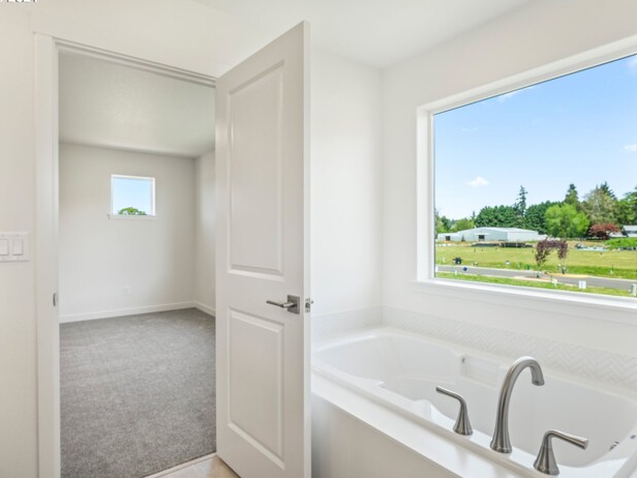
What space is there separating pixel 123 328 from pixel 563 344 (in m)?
4.92

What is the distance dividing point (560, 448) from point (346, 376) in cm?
99

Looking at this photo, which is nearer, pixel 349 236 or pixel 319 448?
pixel 319 448

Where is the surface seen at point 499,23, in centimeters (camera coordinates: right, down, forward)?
(104, -124, 214)

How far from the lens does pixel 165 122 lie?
4.36 m

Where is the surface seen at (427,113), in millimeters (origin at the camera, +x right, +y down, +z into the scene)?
(782, -900, 2684)

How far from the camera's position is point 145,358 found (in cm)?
382

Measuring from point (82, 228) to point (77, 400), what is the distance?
127 inches

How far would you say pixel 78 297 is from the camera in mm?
5299

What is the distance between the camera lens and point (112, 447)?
7.34 ft

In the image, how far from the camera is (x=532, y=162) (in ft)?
7.17

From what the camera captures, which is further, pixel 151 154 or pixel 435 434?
pixel 151 154

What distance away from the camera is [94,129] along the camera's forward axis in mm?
4586

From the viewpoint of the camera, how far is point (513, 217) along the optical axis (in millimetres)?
2278

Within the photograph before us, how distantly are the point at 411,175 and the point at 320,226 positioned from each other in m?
0.76

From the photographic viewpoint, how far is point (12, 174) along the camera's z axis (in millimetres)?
1632

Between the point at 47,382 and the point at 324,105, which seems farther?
the point at 324,105

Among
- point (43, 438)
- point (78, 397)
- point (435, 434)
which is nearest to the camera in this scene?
point (435, 434)

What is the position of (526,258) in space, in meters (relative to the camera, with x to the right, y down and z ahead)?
(1.23, 0.11, 2.21)

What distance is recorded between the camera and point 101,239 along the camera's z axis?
5500 mm

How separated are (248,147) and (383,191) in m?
1.32

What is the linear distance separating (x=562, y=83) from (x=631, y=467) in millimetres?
1824

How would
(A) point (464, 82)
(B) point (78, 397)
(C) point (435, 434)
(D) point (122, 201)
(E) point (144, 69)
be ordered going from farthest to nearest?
1. (D) point (122, 201)
2. (B) point (78, 397)
3. (A) point (464, 82)
4. (E) point (144, 69)
5. (C) point (435, 434)
